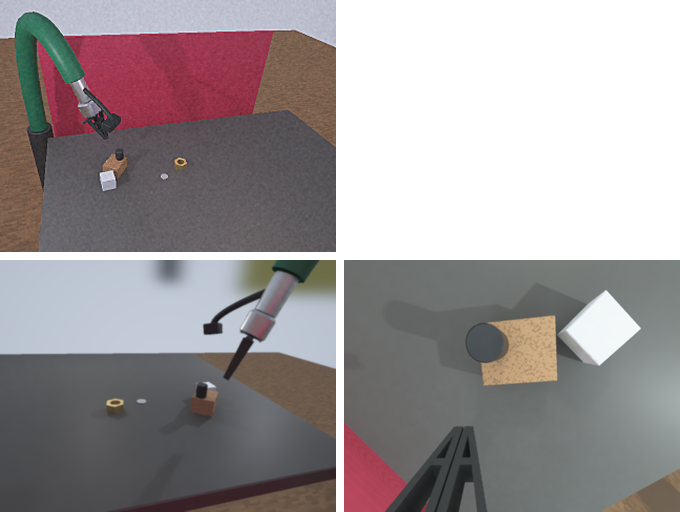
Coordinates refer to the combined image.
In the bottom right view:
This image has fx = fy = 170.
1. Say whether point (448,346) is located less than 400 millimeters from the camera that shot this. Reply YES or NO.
YES
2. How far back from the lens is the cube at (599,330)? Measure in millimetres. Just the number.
131
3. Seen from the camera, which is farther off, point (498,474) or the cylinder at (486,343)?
point (498,474)
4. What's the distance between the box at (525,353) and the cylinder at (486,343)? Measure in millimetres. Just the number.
41
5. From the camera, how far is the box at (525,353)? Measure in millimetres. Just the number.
140
